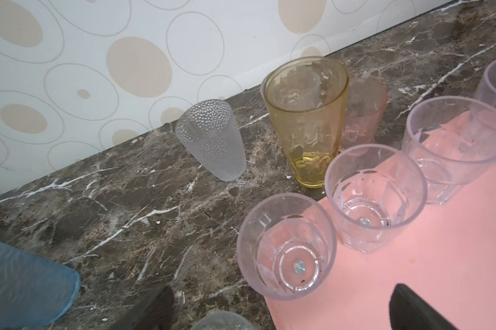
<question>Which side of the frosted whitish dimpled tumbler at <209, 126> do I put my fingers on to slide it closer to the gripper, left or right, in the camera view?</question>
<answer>Left.</answer>
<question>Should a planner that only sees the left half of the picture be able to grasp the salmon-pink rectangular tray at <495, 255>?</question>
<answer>No.</answer>
